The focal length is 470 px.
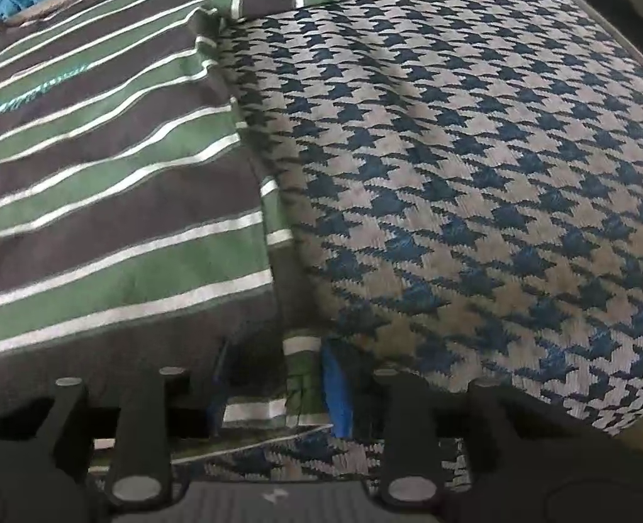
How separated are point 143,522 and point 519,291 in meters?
0.161

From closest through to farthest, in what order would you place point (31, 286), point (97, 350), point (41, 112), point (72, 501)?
1. point (72, 501)
2. point (97, 350)
3. point (31, 286)
4. point (41, 112)

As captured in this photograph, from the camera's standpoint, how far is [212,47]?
29.5cm

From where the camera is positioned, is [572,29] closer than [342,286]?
No

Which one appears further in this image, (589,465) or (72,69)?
(72,69)

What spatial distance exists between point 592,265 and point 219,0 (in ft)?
1.076

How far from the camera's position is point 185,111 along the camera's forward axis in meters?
0.264

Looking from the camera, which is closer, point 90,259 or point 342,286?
point 342,286

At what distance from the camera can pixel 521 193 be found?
0.197 meters

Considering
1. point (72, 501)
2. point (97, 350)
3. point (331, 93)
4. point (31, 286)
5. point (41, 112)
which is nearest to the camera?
point (72, 501)

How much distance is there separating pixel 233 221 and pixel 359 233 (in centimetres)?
5.8

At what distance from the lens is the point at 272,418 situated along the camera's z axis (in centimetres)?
16.6

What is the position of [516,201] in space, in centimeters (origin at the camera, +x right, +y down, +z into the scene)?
(8.7, -2.5, 19.5)

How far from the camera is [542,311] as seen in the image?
6.66 inches

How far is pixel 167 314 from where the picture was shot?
0.628 feet

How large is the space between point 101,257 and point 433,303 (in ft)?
0.511

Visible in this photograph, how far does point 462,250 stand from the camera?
187mm

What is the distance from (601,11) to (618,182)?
0.552 ft

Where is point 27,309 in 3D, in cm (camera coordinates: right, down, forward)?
(-14.7, 2.6, 20.3)

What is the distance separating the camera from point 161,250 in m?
0.210

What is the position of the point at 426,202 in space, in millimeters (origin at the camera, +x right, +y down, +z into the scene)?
(46, -25, 201)

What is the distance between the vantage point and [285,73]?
0.277m

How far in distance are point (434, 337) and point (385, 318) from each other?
20mm
